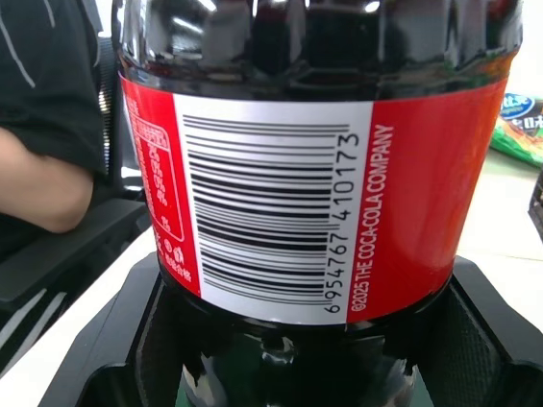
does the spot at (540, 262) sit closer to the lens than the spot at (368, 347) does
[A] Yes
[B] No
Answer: [B] No
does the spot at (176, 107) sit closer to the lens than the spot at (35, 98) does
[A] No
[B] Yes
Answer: [B] Yes
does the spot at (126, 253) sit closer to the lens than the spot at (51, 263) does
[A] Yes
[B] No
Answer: [A] Yes
